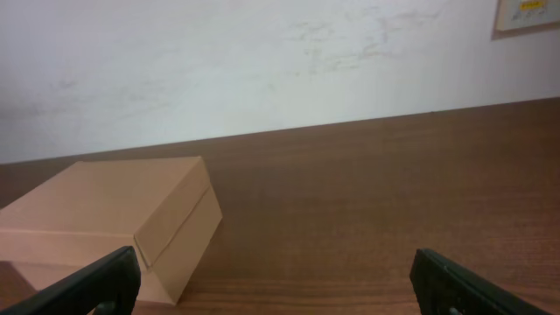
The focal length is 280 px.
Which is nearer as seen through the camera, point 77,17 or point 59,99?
point 77,17

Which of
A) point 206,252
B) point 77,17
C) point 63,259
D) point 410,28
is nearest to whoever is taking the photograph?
point 63,259

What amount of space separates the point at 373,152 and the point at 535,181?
213 mm

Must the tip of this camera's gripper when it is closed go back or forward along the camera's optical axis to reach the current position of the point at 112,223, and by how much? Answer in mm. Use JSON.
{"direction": "forward", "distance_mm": 161}

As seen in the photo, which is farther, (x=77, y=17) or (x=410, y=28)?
(x=77, y=17)

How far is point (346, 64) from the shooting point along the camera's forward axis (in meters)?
0.565

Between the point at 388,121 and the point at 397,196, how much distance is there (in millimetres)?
253

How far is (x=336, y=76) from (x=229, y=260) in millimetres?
415

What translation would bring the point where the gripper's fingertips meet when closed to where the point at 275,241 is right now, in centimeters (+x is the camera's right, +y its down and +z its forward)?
(-0.3, 6.8, 24.7)

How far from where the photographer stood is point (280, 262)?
0.314 m

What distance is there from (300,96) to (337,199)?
0.281 meters

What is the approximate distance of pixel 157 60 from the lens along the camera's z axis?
23.30 inches

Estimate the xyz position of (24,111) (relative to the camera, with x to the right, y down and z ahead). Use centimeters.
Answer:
(-60.6, -10.7, 67.4)

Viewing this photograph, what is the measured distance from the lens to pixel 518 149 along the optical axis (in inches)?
16.79

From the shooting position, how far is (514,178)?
370 mm

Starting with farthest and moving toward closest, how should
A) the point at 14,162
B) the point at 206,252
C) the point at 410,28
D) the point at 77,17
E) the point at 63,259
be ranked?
the point at 14,162 > the point at 77,17 > the point at 410,28 > the point at 206,252 > the point at 63,259

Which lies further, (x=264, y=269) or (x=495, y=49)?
(x=495, y=49)

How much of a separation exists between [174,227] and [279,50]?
0.408 meters

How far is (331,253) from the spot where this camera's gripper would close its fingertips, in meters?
0.238

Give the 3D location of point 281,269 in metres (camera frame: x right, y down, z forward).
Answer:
(0.004, 0.122, 0.306)

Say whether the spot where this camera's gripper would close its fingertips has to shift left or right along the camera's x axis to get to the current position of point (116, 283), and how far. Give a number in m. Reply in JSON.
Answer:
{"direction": "left", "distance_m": 0.046}

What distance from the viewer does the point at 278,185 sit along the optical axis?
0.447 m

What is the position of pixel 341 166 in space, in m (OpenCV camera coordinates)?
(0.105, 0.017, 0.463)

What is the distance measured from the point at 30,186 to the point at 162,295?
520 millimetres

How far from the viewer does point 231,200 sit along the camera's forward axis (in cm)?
43.2

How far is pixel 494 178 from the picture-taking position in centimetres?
37.5

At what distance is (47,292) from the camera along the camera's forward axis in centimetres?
6.3
